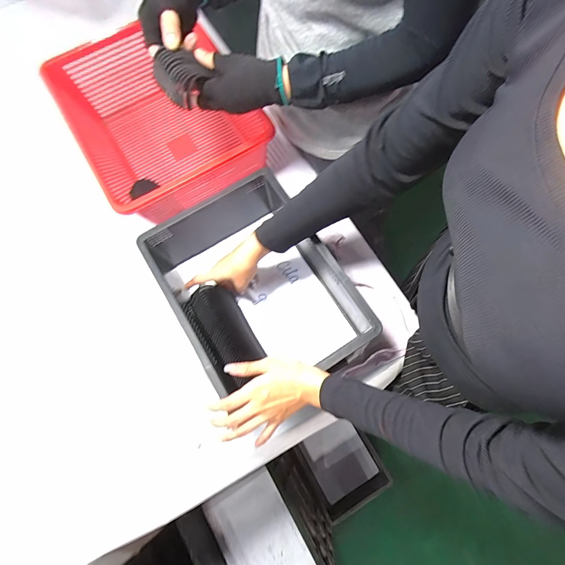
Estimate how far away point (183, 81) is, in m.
0.399
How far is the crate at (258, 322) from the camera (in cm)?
54.5
